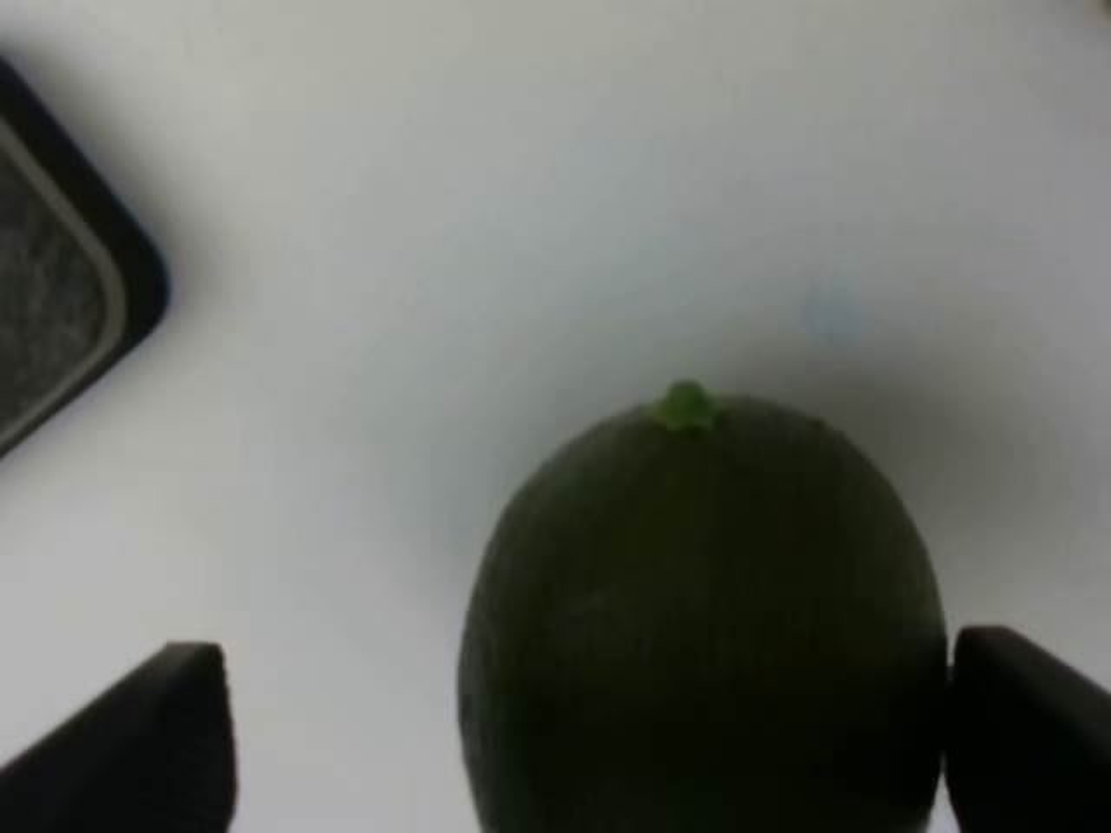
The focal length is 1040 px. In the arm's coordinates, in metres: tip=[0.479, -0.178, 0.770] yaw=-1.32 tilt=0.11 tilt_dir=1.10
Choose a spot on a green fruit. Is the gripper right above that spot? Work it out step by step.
Green fruit: at (703, 641)
Where the gripper would land: (594, 694)
Gap right in the picture ≈ 0.011 m
Gap up in the picture ≈ 0.016 m
Picture right, in the arm's axes = (cos(yaw), sin(yaw)) = (cos(-1.32), sin(-1.32)) = (0.248, -0.969)
Picture up, in the arm's axes = (-sin(yaw), cos(yaw)) = (0.969, 0.248)
Move = gap right × picture right + gap up × picture up = 0.011 × (0.248, -0.969) + 0.016 × (0.969, 0.248) = (0.018, -0.007) m
Target = tip + move = (0.479, -0.178) + (0.018, -0.007) = (0.497, -0.185) m
Length of the move = √(0.018² + (-0.007)²) = 0.019 m
Lined up (within 0.02 m)? 0.019 < 0.02, so yes
